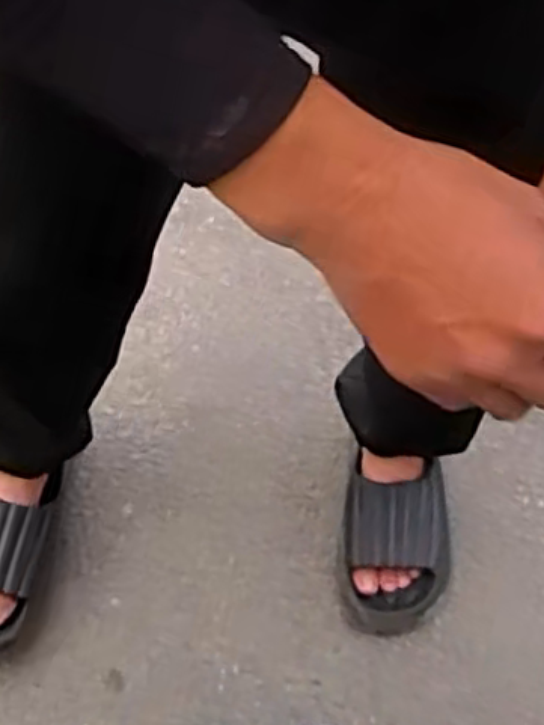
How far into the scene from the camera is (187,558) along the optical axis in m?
1.09

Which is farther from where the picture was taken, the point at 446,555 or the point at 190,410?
the point at 190,410

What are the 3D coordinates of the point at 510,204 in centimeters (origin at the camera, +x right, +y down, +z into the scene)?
(9.1, -6.1, 36.2)

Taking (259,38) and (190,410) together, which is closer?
(259,38)

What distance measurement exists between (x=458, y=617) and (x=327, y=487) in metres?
0.21

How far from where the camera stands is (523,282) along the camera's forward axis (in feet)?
1.17

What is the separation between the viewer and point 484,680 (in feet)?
3.38

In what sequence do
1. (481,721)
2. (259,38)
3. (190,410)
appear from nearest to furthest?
(259,38) < (481,721) < (190,410)

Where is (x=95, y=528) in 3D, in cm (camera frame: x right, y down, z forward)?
(-19.9, 18.7, 109.9)

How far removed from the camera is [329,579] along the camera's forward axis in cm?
108.2

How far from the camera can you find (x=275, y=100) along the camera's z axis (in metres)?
0.32

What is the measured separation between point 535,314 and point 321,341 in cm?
87.0

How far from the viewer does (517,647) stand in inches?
41.26

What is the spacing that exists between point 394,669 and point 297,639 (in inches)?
4.23

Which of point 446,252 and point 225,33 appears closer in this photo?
point 225,33

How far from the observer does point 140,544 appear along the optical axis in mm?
1096

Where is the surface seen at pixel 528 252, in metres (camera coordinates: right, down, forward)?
(0.097, -0.042, 0.358)

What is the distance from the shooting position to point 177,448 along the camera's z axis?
1.16 metres

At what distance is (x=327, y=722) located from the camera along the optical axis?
99.8 cm

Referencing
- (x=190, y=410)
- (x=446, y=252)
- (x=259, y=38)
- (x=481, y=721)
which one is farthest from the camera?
(x=190, y=410)

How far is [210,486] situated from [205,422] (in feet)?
0.27

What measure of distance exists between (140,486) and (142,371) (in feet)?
0.49

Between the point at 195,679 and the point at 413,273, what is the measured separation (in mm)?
783
